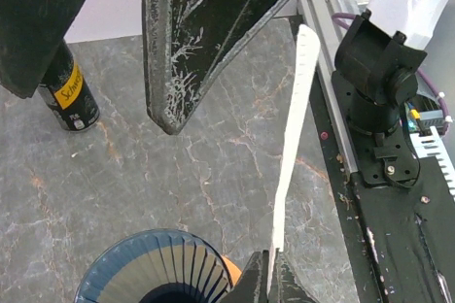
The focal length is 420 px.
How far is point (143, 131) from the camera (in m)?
0.571
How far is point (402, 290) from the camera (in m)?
0.448
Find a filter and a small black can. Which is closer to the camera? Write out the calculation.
Filter: pixel (157, 280), depth ~ 29.9 cm
Small black can: pixel (66, 95), depth ~ 51.4 cm
Comparison: 29.9 < 51.4
Closer to the camera: filter
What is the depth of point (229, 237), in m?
0.487
